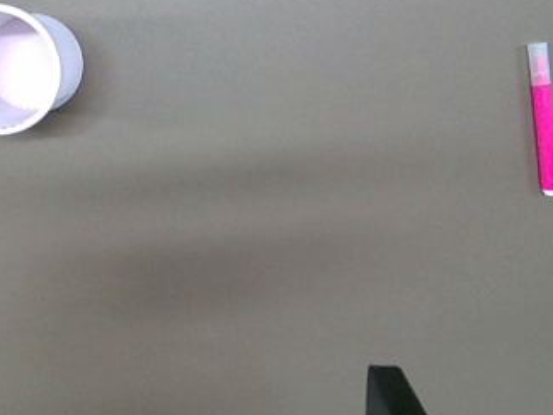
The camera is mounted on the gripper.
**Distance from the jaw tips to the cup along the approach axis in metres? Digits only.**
0.393

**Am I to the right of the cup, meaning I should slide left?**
yep

